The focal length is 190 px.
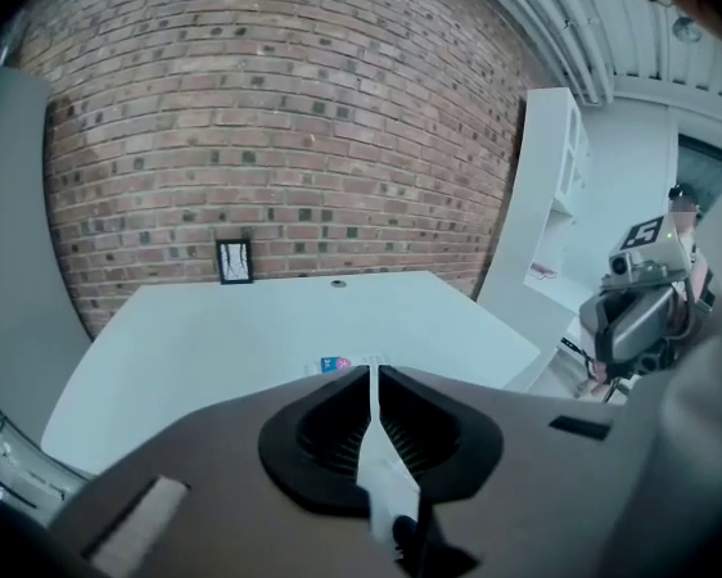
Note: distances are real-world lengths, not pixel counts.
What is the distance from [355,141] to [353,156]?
0.165 ft

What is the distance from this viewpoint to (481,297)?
1232 mm

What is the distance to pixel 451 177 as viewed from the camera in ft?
2.56

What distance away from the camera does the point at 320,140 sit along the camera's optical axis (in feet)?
1.73

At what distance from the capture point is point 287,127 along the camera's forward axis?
0.47m

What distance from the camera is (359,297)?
656mm

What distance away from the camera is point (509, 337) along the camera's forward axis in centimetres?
52.8

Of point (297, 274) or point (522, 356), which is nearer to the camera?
point (522, 356)

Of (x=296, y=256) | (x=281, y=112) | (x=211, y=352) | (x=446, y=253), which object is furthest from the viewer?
(x=446, y=253)

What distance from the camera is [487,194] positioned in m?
0.92

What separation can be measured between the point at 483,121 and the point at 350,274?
105.0 cm

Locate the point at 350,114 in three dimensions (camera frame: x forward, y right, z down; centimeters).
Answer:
(50.9, -4.3, -58.4)

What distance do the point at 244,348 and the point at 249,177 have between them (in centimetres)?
49.8

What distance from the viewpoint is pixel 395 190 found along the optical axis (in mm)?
714

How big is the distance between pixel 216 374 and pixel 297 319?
0.789 ft

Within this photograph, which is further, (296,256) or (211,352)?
(296,256)

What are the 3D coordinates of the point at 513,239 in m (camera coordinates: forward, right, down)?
(0.963, 0.923, -0.286)

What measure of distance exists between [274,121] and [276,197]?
0.796 ft

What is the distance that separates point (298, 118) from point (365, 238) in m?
0.49

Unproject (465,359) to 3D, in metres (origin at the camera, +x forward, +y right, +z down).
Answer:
(0.446, 0.263, 0.182)

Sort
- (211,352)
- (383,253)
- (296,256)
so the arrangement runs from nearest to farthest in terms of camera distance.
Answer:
(211,352)
(296,256)
(383,253)

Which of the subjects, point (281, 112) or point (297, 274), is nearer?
point (281, 112)

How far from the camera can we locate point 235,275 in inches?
24.10
